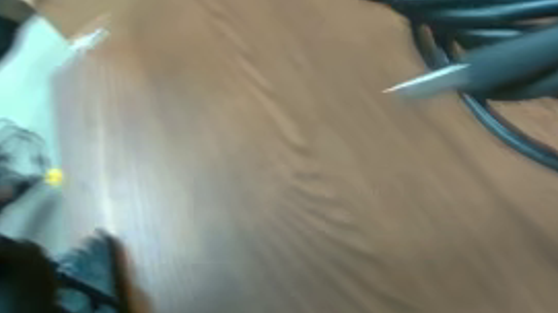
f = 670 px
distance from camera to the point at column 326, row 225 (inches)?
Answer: 20.2 inches.
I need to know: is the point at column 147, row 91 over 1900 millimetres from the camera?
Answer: No.
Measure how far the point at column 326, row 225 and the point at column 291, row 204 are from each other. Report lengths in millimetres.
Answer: 43 millimetres.
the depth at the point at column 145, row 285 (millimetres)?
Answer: 578 millimetres.
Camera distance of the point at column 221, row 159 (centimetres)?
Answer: 62.5 centimetres.
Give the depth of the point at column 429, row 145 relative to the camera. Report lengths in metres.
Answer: 0.508 metres.
